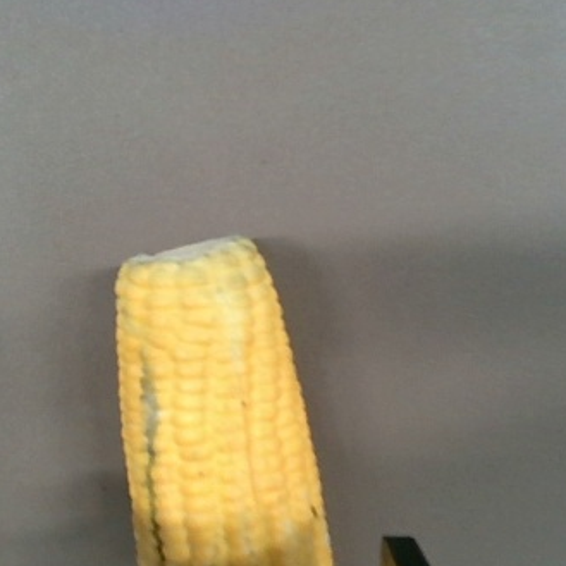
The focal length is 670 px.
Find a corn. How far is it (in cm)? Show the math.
Position in the image: (227, 516)
Edge pixels: (134, 504), (317, 473)
Size in the image = √((317 − 134)² + (504 − 473)²) = 186 px
Real size ≈ 4.4 cm
Depth = focal length × real size / size in the image = 670 × 4.4 / 186 = 15.8 cm
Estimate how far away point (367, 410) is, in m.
0.194
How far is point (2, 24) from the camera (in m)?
0.174
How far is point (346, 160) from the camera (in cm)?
18.1
